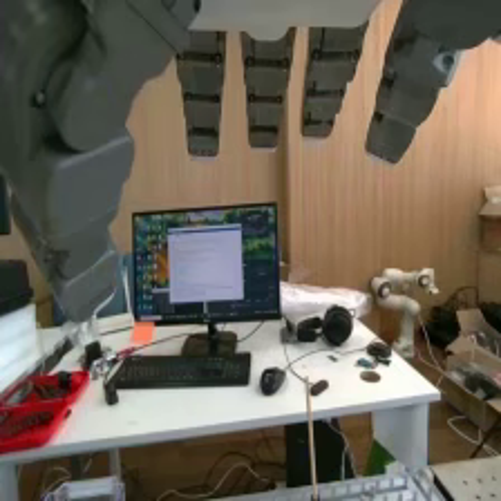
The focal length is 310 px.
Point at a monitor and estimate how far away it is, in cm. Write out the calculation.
Pixel: (206, 262)
Edge pixels: (135, 271), (278, 265)
Size in the image = sqrt((278 - 135)**2 + (271 - 265)**2) = 143 px
Real size ~ 53.0 cm
Distance from the camera = focal length * real size / size in the image = 310 * 53.0 / 143 = 114.9 cm
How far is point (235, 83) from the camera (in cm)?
274.6
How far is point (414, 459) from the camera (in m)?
0.84
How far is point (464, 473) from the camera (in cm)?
51.1
